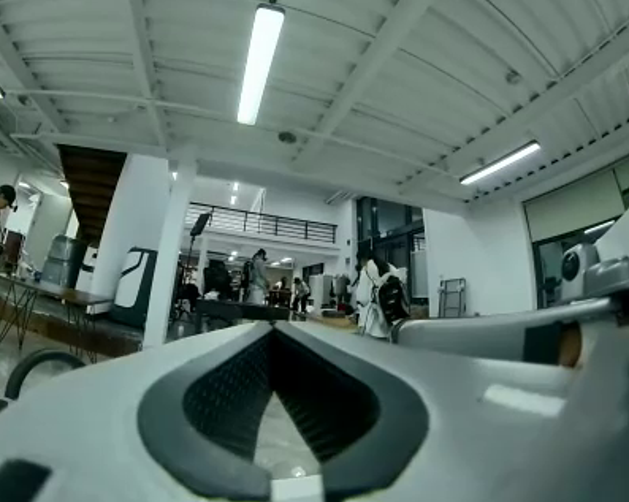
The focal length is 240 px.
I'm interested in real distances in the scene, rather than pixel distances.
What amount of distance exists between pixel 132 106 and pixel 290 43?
1.99 m

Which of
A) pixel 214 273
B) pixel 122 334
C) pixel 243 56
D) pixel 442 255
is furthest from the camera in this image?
pixel 442 255

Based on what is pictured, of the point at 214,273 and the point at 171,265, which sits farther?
the point at 214,273

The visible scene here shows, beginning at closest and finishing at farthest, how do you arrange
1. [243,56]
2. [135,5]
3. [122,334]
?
[135,5], [243,56], [122,334]

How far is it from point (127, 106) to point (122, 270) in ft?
7.07

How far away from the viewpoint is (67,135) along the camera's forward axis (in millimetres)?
1946

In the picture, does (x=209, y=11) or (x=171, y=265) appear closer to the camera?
(x=209, y=11)

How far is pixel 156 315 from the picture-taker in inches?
89.25

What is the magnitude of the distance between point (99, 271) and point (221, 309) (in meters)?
1.63

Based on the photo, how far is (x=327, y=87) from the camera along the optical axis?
194.6 cm

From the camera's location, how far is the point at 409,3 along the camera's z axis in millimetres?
1041

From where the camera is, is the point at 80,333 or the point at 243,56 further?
the point at 80,333

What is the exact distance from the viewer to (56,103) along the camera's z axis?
5.072 ft

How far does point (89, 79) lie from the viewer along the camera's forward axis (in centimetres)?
139.6

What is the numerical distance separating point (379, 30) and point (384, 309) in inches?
88.06

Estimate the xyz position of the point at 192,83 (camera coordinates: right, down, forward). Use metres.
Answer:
(-1.137, -1.612, 1.748)

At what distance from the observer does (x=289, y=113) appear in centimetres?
229.6

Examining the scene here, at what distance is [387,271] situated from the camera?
228.6 cm

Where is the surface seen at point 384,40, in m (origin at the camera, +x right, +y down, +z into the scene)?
(0.582, -1.478, 1.339)

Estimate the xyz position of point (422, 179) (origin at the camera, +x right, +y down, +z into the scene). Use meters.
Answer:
(1.717, -1.059, 3.597)

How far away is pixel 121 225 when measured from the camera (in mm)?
2499

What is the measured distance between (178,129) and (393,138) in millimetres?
2733

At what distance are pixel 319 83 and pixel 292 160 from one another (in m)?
1.43
